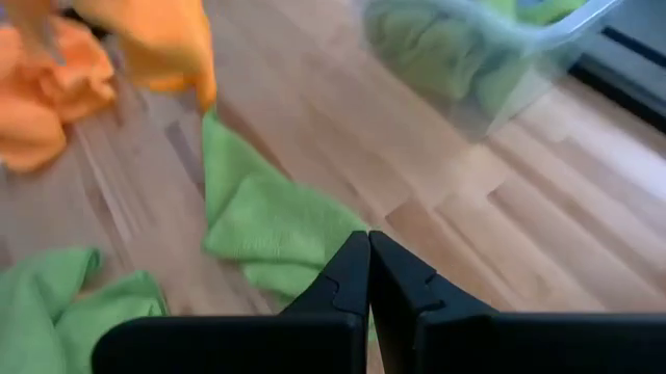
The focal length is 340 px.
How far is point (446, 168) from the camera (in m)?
0.343
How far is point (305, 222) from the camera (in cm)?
30.3
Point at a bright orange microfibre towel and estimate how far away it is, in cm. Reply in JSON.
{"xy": [52, 94], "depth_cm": 41.0}
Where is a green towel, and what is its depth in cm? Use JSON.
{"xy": [281, 228], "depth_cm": 30.1}
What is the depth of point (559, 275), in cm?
28.7
